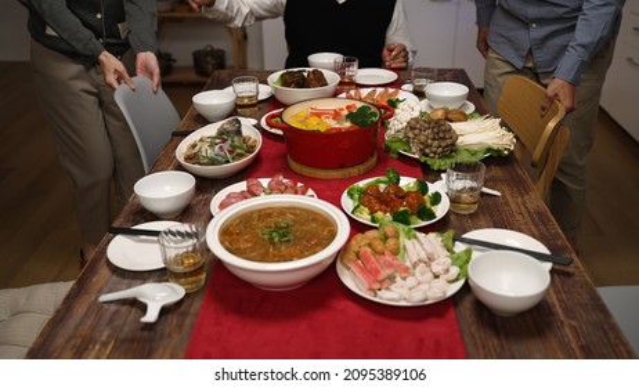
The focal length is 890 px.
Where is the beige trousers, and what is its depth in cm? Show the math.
Location: (87, 136)
Edges: (58, 53), (107, 230)
Size in pixels = √((107 − 58)² + (230 − 53)²) = 184 px
Real size ≈ 57.6 cm
Depth = focal length × real size ÷ size in pixels = 890 × 57.6 ÷ 184 = 278.6 cm
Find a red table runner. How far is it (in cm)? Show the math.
Location: (316, 300)
Edges: (208, 289), (454, 314)
Size in pixels = √((454 − 208)² + (314 − 289)²) = 247 px
Real size ≈ 42.9 cm
Depth = focal length × real size ÷ size in pixels = 890 × 42.9 ÷ 247 = 154.6 cm
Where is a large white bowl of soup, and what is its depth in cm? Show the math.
Location: (278, 239)
Edges: (208, 245), (349, 234)
Size in pixels = √((349 − 208)² + (245 − 234)²) = 141 px
Real size ≈ 26.0 cm
Depth = focal length × real size ÷ size in pixels = 890 × 26.0 ÷ 141 = 164.1 cm
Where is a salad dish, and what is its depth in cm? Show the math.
Location: (403, 266)
Edges: (336, 264), (466, 267)
Size in pixels = √((466 − 336)² + (267 − 264)²) = 130 px
Real size ≈ 23.5 cm
Depth = focal length × real size ÷ size in pixels = 890 × 23.5 ÷ 130 = 160.9 cm
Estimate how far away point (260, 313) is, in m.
1.564
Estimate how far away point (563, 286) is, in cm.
160.2
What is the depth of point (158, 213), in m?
1.827
